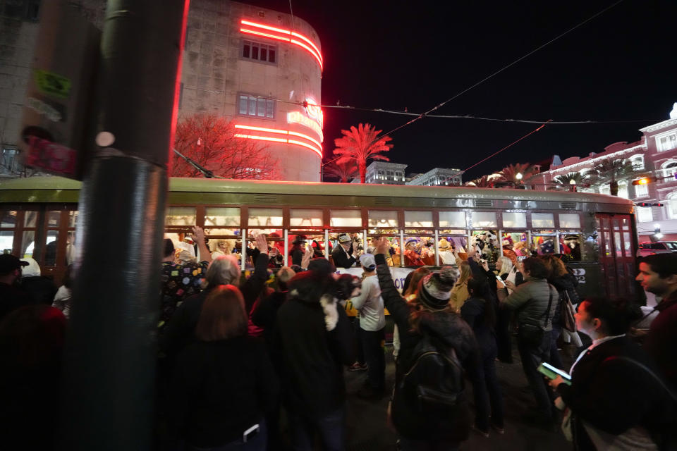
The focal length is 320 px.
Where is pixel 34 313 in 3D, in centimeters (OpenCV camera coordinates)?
(-173, 50, 182)

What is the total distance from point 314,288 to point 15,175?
23937 millimetres

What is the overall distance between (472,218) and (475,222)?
13cm

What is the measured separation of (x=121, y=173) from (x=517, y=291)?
4529mm

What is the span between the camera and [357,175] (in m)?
38.2

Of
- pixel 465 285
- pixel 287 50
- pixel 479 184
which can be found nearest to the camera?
pixel 465 285

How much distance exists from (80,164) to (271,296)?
2.09 meters

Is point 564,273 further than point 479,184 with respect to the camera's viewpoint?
No

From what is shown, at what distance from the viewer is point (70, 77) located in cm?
147

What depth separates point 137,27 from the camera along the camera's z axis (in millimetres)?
1530

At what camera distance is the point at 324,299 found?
2.54 m

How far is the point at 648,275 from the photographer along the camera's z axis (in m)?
2.61

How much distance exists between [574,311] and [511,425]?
2.09m

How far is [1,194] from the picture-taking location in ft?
20.0

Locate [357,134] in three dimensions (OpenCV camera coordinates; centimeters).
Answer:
(176, -863, 3025)

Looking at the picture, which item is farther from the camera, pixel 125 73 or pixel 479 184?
pixel 479 184

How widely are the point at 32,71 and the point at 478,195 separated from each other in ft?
26.4

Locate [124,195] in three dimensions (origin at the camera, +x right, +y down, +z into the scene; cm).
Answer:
(-95, -13, 143)

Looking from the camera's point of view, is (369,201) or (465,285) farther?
(369,201)

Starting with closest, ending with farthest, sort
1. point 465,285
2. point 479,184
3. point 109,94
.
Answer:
point 109,94
point 465,285
point 479,184

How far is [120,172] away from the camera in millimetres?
1434

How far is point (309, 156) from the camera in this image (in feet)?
88.2

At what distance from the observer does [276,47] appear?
85.3 feet
